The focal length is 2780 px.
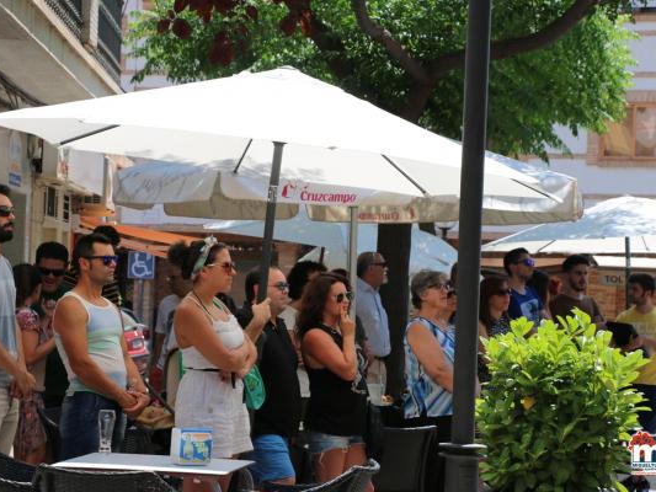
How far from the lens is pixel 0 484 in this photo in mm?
11587

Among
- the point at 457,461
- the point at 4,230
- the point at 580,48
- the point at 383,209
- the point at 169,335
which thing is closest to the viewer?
the point at 457,461

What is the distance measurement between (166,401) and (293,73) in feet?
8.66

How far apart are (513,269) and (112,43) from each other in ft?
66.1

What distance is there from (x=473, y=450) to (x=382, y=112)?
4.37 metres

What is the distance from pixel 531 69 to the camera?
124 feet

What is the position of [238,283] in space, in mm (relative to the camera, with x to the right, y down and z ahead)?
(-2420, 1011, 74929)

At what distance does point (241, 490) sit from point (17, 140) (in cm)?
2459

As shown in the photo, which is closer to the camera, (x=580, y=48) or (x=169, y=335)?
(x=169, y=335)

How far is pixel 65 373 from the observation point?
17.6 meters

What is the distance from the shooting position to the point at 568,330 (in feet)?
49.7

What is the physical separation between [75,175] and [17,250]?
5.15 m

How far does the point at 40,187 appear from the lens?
134 feet

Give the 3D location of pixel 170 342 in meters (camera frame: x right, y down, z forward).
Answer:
(-1.15, 0.71, 20.38)

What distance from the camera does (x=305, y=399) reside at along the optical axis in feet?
59.4

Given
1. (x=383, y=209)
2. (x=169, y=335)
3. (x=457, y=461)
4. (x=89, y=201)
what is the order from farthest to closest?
(x=89, y=201), (x=383, y=209), (x=169, y=335), (x=457, y=461)

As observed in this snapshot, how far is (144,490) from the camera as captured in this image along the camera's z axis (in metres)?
11.0

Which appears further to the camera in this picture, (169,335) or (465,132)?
(169,335)

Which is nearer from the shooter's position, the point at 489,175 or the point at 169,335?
the point at 489,175

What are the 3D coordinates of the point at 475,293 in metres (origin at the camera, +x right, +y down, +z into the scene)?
(0.68, 0.22, 12.89)

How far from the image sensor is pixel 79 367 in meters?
14.8

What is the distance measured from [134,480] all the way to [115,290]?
8.98 m

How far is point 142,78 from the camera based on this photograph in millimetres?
45299
